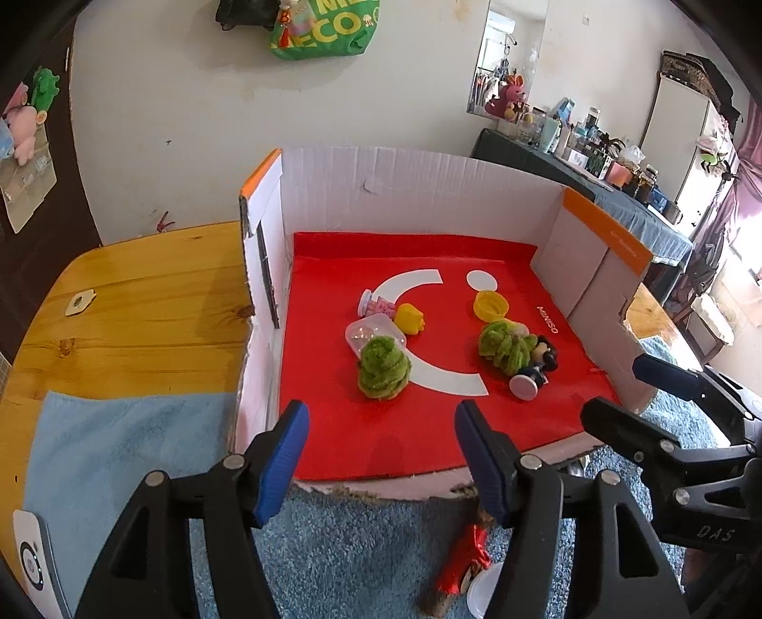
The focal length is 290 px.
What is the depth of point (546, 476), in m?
0.07
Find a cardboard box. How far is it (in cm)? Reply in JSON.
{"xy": [591, 265], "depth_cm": 21.7}
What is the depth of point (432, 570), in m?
0.11
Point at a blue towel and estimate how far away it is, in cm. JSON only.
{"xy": [186, 441], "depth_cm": 14.1}
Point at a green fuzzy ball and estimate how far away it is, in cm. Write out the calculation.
Position in the image: (385, 366)
Endpoints: (384, 336), (384, 399)
Size in pixels = 399 - 336 = 63 px
Actual size ≈ 3.6 cm
Depth = focal length * actual size / size in pixels = 290 * 3.6 / 63 = 16.6 cm
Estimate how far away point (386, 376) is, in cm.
15.6
